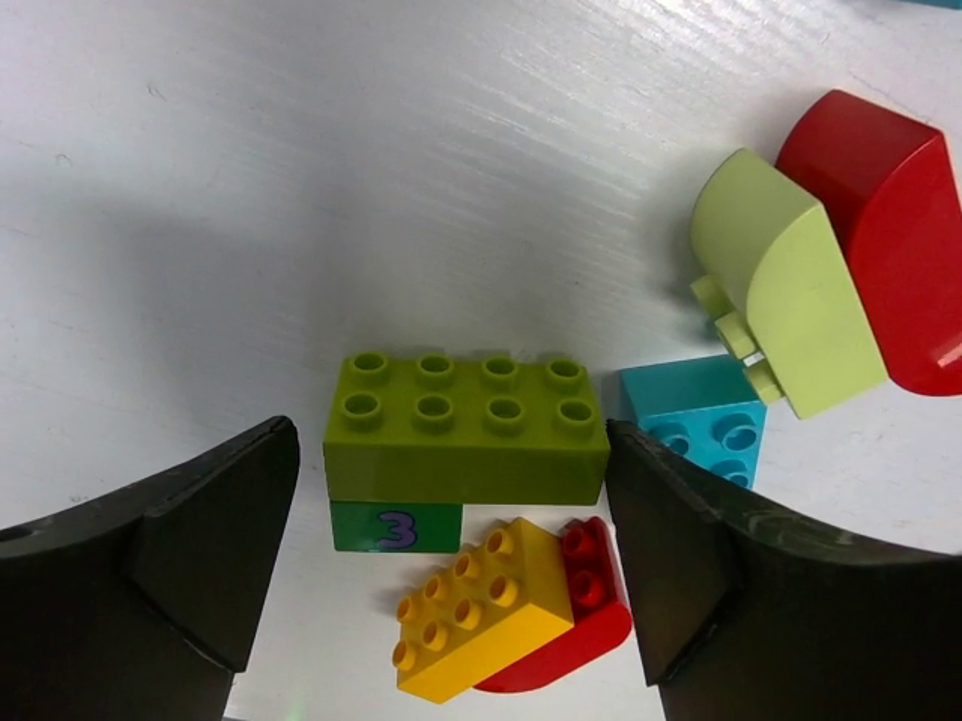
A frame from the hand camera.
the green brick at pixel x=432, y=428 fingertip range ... 31 millimeters.
